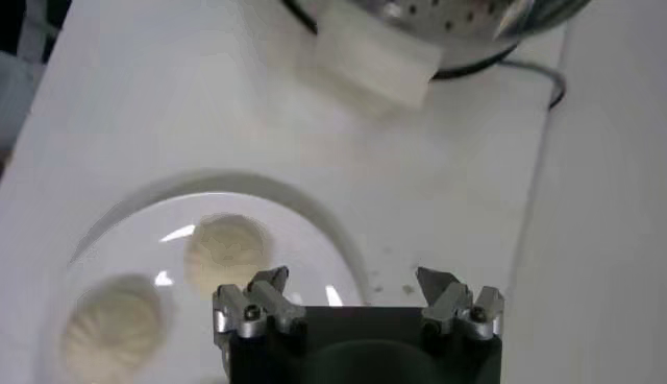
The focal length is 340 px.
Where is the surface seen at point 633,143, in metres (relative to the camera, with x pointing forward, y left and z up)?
(0.502, -0.439, 0.074)

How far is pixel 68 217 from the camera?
32.9cm

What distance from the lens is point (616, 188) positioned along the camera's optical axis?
490 millimetres

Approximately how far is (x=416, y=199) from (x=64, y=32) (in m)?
0.41

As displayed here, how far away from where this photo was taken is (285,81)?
1.263ft

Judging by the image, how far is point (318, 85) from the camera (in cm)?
39.4

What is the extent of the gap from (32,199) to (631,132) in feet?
2.48

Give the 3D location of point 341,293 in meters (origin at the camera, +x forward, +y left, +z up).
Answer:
(0.381, -0.004, -0.112)

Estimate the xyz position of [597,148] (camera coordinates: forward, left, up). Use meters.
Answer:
(0.485, -0.374, 0.064)

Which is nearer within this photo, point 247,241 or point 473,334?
point 473,334

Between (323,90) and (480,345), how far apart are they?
0.32 metres

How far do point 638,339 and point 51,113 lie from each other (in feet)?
2.57

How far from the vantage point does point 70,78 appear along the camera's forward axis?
1.101 ft

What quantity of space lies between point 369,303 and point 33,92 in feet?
2.80

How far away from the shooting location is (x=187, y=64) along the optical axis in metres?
0.36

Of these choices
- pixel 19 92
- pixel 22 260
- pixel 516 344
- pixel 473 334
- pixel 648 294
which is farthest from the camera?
pixel 19 92

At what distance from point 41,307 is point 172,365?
0.438ft

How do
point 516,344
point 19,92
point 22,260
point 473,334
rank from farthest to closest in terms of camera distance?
point 19,92
point 516,344
point 22,260
point 473,334

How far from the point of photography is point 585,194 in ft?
1.56

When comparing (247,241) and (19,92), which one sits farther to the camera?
(19,92)

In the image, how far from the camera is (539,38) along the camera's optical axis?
47.3 centimetres

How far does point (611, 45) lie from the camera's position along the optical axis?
50.1 centimetres

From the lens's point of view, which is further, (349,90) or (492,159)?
(492,159)
